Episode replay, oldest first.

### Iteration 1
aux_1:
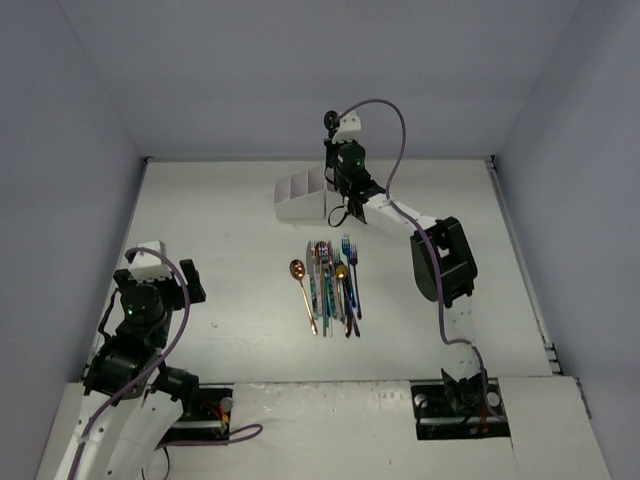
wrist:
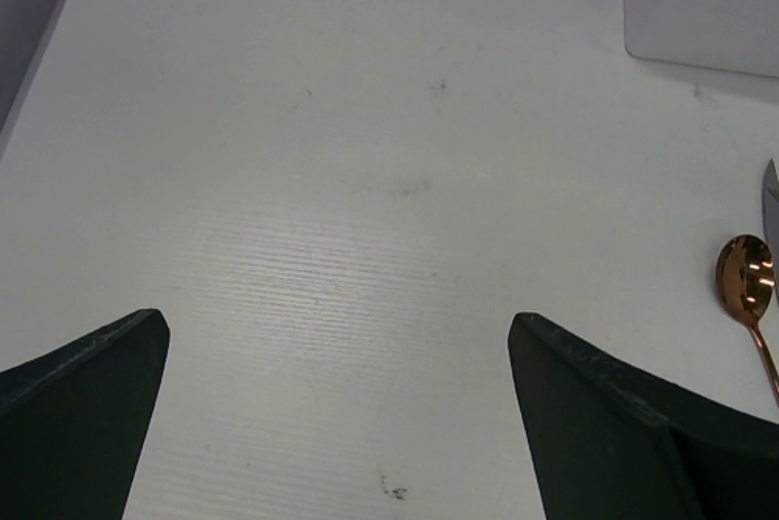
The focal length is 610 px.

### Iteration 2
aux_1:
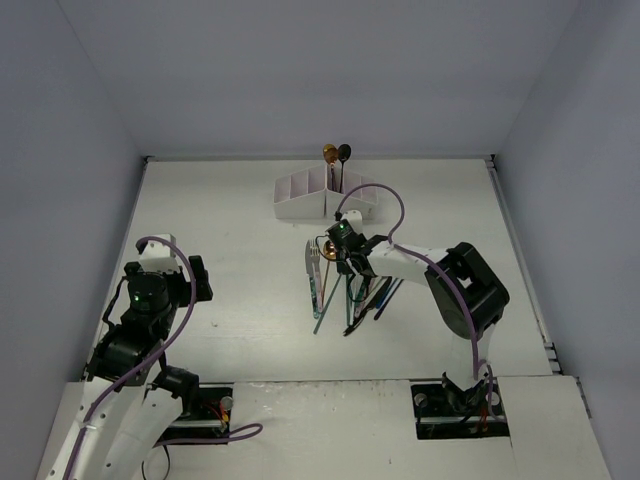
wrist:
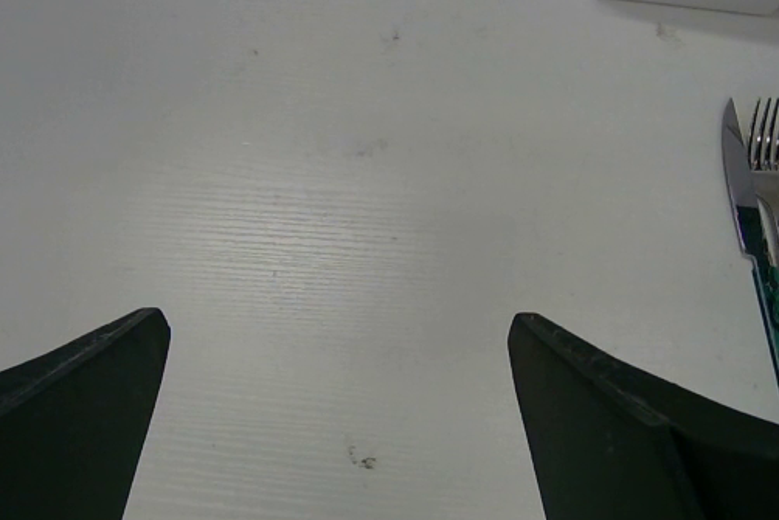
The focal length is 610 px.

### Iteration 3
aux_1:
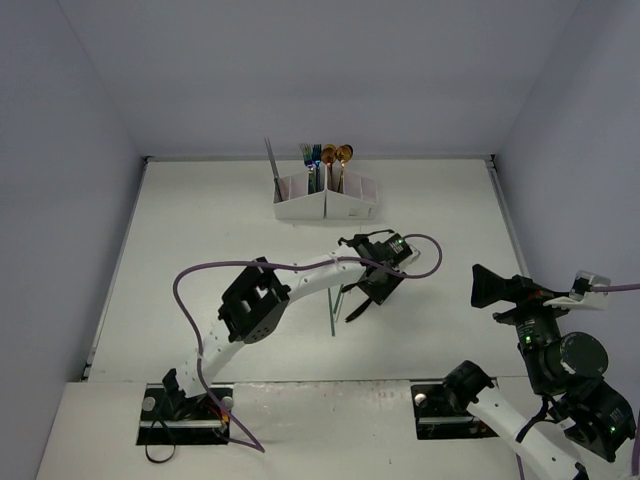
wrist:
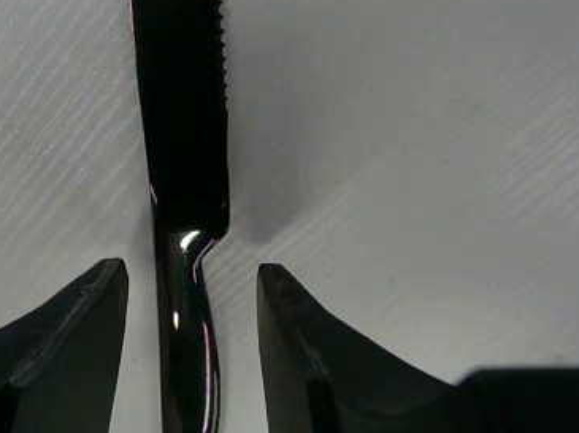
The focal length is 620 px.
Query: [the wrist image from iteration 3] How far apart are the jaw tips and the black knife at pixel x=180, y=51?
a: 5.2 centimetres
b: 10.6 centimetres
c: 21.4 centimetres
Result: a
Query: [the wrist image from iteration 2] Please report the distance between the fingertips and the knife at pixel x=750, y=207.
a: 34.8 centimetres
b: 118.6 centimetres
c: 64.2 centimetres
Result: a
